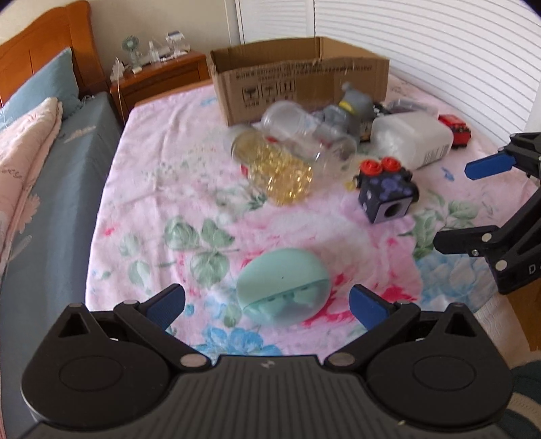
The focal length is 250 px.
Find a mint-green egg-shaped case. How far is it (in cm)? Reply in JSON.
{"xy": [282, 287], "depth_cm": 14.0}
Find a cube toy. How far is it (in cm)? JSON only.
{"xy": [387, 192], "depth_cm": 17.6}
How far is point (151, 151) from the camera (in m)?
0.30
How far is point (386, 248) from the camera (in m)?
0.18
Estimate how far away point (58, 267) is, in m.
0.29
